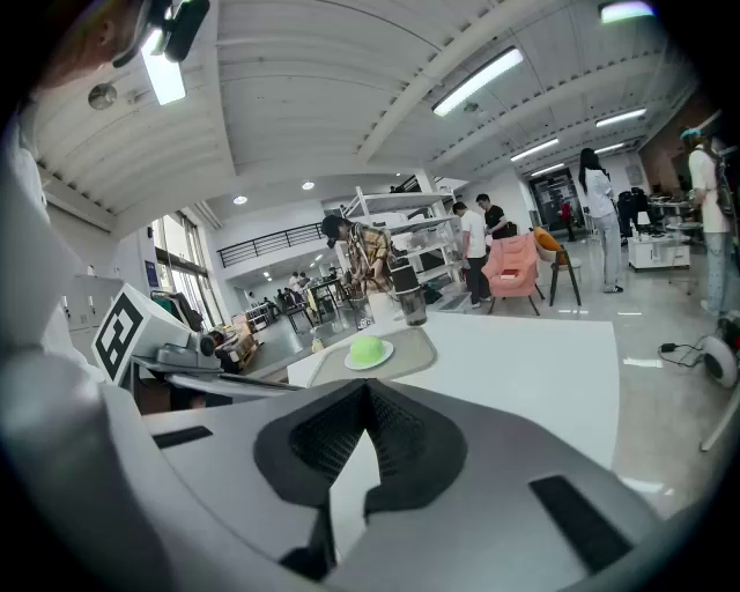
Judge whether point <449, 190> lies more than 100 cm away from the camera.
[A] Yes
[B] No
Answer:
A
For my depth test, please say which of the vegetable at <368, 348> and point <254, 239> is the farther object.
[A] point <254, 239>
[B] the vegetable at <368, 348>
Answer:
A
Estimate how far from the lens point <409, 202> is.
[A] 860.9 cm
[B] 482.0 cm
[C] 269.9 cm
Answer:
C
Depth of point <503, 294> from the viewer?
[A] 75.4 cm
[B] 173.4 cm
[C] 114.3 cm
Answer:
B
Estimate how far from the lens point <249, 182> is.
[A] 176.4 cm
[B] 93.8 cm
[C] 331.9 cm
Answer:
A
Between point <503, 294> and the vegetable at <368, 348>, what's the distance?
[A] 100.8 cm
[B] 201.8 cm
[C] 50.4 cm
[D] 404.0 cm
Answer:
B
